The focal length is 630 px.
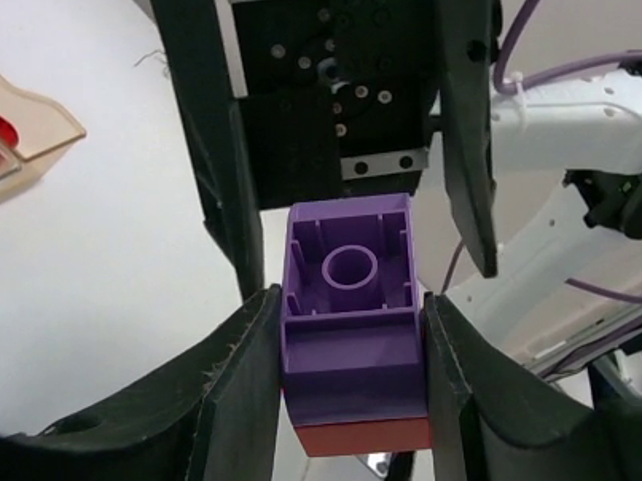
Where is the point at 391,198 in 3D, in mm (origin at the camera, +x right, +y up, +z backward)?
(19, 11, -166)

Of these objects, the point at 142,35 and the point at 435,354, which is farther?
the point at 142,35

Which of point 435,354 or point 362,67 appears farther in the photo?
point 362,67

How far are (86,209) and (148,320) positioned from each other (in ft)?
0.386

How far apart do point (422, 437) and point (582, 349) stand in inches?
34.07

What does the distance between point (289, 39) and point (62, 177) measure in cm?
40.4

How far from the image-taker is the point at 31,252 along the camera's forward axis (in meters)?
0.514

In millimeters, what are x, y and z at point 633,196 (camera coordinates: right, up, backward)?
(236, 33, -449)

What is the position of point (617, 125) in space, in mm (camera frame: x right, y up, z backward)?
(198, 77, -398)

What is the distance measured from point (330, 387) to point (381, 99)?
154mm

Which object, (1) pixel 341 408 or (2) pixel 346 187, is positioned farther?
(2) pixel 346 187

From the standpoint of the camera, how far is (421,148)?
0.271 meters

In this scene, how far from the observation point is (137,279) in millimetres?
578

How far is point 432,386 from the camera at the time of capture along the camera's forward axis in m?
0.117

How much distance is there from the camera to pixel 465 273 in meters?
0.951

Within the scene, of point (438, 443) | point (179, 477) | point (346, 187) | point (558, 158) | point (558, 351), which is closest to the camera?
point (179, 477)

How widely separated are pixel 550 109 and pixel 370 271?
285mm

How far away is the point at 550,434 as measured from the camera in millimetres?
65

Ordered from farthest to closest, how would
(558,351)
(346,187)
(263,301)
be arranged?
(558,351), (346,187), (263,301)

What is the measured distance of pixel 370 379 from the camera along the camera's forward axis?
13.5cm

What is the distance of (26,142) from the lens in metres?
0.547

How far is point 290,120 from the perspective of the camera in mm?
253

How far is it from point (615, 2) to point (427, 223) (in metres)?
0.395
